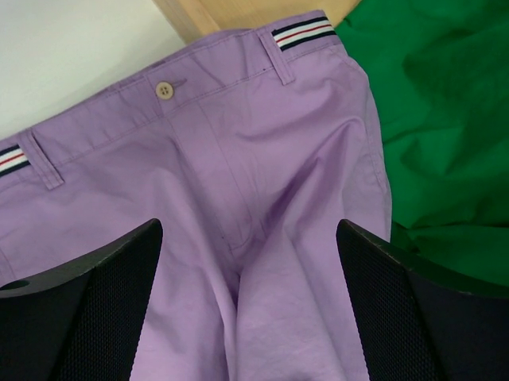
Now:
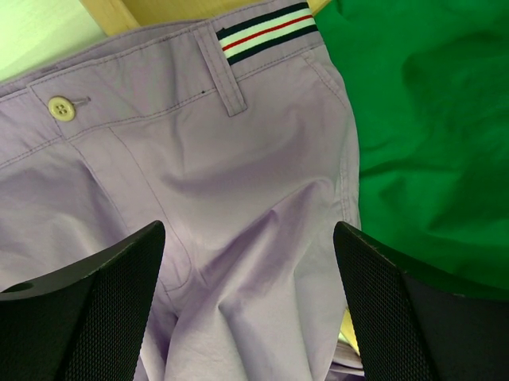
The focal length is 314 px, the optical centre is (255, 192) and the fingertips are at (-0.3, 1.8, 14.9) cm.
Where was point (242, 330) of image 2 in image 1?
[303, 256]
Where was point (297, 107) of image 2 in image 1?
[330, 78]
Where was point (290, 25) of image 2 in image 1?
[318, 29]
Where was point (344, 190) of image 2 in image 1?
[372, 145]
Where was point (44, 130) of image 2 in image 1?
[148, 111]
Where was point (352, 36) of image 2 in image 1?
[361, 42]
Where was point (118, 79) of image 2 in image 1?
[209, 62]
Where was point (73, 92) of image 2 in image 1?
[175, 76]
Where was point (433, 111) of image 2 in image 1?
[432, 87]
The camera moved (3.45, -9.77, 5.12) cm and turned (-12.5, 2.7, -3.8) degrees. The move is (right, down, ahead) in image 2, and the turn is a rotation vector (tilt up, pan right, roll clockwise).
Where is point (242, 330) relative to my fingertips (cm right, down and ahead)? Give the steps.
In image 1: (303, 256)
Lens distortion: small
Corrected for the turn = (303, 256) rotated by (12.5, -2.7, 3.8) degrees = (285, 189)
Shift in y = 189 - 330 = -141 px
Pixels from centre = 189 - 192 = -3 px
Depth = (focal length * move down - pixels from centre * move ahead) / shift = (314 * (-9.77) - (-3) * 5.12) / (-141) = (-3067.78 - (-15.36)) / (-141) = -3052.42 / (-141) = 21.6 cm
Right of the camera = (x - centre x) * depth / focal length = (242 - 255) * 21.6 / 314 = -0.9 cm
Down from the camera = (y - centre y) * depth / focal length = (330 - 192) * 21.6 / 314 = 9.5 cm
From the fingertips = (right, down, depth) - fingertips = (-0.9, 9.5, 21.6) - (-0.3, 1.8, 14.9) = (-0.6, 7.7, 6.7) cm
Between the fingers? no
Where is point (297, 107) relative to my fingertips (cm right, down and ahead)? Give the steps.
In image 1: (330, 78)
Lens distortion: small
Corrected for the turn = (330, 78) rotated by (12.5, -2.7, 3.8) degrees = (332, 0)
Shift in y = 0 - 107 = -107 px
Pixels from centre = 0 - 192 = -192 px
Depth = (focal length * move down - pixels from centre * move ahead) / shift = (314 * (-9.77) - (-192) * 5.12) / (-107) = (-3067.78 - (-983.04)) / (-107) = -2084.74 / (-107) = 19.5 cm
Right of the camera = (x - centre x) * depth / focal length = (297 - 255) * 19.5 / 314 = 2.6 cm
Down from the camera = (y - centre y) * depth / focal length = (107 - 192) * 19.5 / 314 = -5.3 cm
From the fingertips = (right, down, depth) - fingertips = (2.6, -5.3, 19.5) - (-0.3, 1.8, 14.9) = (2.9, -7.1, 4.6) cm
Between the fingers? no
